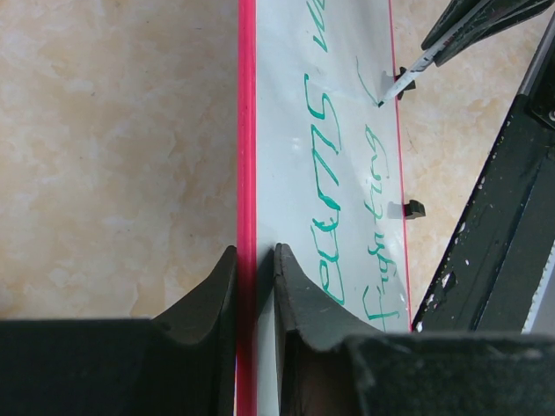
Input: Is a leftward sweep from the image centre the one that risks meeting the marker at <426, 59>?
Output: No.
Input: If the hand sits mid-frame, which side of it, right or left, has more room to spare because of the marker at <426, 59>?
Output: Left.
